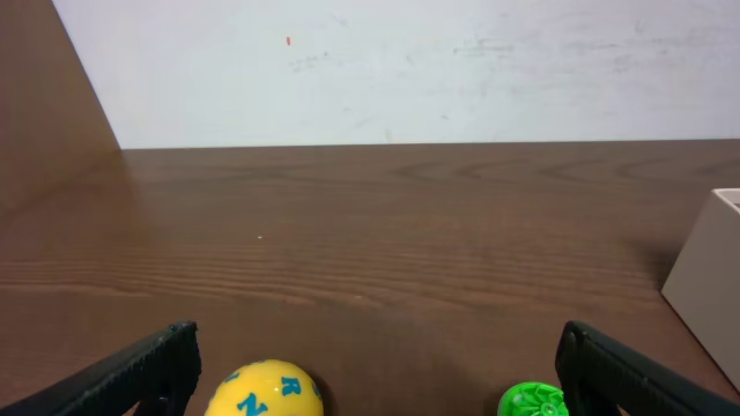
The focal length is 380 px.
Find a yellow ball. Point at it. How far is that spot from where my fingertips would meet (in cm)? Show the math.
Where the fingertips would meet: pixel (368, 341), depth ~ 9.5 cm
Yellow ball: pixel (268, 388), depth ~ 19.8 cm
Forward = object depth - fingertip depth = 19.8 - 9.5 = 10.3 cm
Right of the fingertips ~ -5.4 cm
Down from the fingertips ~ 6.2 cm
Distance = sqrt(forward**2 + right**2 + down**2) = sqrt(10.3**2 + (-5.4)**2 + 6.2**2) = 13.2 cm
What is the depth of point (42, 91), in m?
0.54
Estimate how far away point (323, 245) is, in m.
0.40
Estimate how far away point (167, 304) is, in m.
0.34
